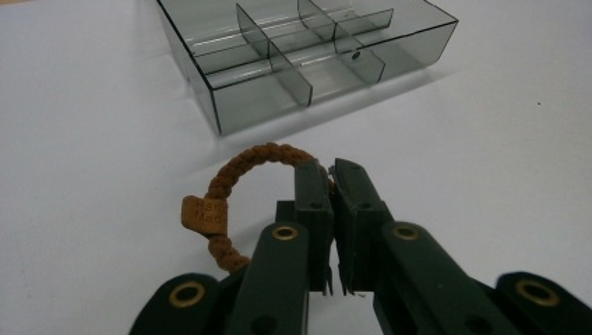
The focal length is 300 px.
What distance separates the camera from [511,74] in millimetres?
254

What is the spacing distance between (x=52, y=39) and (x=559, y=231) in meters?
0.381

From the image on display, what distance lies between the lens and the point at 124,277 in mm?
139

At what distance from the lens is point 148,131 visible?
0.193 metres

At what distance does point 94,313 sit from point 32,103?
15.7cm

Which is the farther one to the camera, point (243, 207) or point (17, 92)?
point (17, 92)

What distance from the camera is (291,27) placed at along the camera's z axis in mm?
273

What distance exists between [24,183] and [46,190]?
0.047 feet

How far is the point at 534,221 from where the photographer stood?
16.9 cm

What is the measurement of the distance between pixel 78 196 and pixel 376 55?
7.60 inches

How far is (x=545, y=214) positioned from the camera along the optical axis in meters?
0.172

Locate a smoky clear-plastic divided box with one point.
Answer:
(307, 56)

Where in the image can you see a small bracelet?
[238, 173]

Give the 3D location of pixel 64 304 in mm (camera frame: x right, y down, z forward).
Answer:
(-100, 60, 131)

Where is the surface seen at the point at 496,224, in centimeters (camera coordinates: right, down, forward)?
(11.1, 3.1, 16.7)

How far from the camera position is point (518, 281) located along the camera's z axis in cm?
5.9

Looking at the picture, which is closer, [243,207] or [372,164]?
[243,207]

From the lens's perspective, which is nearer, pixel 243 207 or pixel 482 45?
pixel 243 207

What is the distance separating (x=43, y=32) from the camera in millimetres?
252
